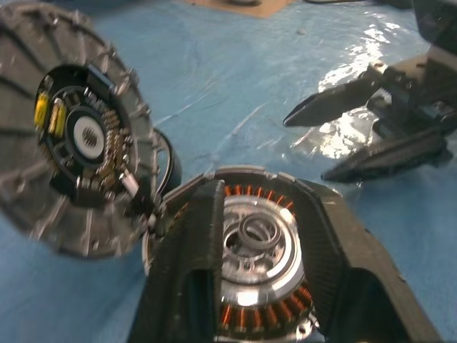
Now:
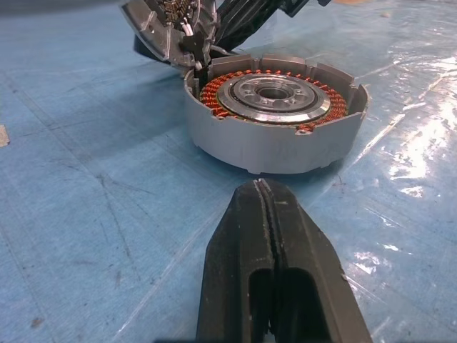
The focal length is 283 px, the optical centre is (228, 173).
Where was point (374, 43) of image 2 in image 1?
[303, 79]
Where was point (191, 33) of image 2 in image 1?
[136, 188]
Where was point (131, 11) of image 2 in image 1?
[66, 244]
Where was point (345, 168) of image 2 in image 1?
hidden
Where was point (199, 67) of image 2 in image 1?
[152, 221]
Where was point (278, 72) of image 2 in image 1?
[238, 188]
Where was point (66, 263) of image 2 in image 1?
out of view
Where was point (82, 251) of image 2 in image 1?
out of view
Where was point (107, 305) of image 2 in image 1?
out of view
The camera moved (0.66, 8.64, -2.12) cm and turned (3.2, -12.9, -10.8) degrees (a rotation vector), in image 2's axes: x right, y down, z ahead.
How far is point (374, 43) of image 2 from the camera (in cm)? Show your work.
Match in image 1: (303, 79)
Lens distortion: small
Corrected for the turn = (303, 79) rotated by (-3.2, 12.9, 10.8) degrees = (391, 111)
Parallax in y = 111 - 43 = 68 px
Pixels from centre = 111 - 173 = -62 px
Depth = (focal length * move down - pixels from centre * move ahead) / parallax = (283 * 8.64 - (-62) * (-2.12)) / 68 = (2445.12 - 131.44) / 68 = 2313.68 / 68 = 34.0 cm
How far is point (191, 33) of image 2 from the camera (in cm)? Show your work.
Match in image 1: (136, 188)
Lens distortion: small
Corrected for the turn = (136, 188) rotated by (-3.2, 12.9, 10.8) degrees = (200, 192)
Parallax in y = 192 - 33 = 159 px
Pixels from centre = 192 - 173 = 19 px
Depth = (focal length * move down - pixels from centre * move ahead) / parallax = (283 * 8.64 - 19 * (-2.12)) / 159 = (2445.12 - (-40.28)) / 159 = 2485.4 / 159 = 15.6 cm
